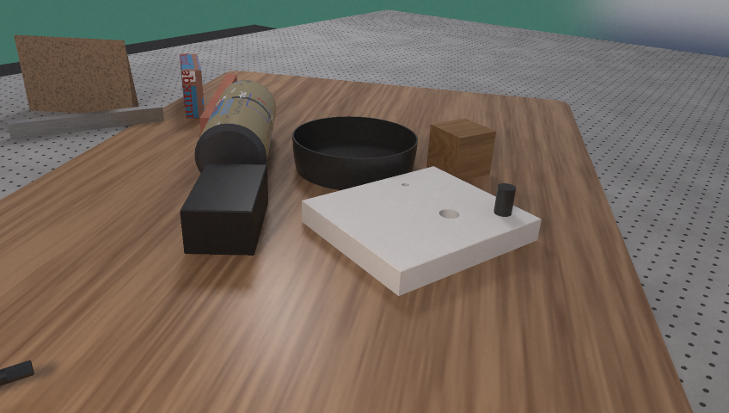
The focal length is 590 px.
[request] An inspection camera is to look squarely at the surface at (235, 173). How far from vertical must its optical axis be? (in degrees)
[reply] 0
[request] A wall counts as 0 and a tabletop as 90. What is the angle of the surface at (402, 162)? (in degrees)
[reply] 4
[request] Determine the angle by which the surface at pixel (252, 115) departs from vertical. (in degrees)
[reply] 58
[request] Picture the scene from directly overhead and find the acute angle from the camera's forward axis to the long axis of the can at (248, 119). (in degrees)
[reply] 6
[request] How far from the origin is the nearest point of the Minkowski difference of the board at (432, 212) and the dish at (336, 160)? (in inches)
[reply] 0.4
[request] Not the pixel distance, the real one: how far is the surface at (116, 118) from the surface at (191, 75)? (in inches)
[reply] 3.2
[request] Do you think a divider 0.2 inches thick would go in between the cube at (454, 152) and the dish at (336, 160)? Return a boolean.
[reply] True
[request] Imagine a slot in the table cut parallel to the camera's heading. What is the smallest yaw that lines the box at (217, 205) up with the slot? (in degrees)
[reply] 3
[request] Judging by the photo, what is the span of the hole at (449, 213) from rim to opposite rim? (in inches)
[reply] 0.5
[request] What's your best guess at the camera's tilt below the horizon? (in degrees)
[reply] 26
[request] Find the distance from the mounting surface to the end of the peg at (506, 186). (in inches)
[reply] 0.8
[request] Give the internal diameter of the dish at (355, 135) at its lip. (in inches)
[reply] 4.0
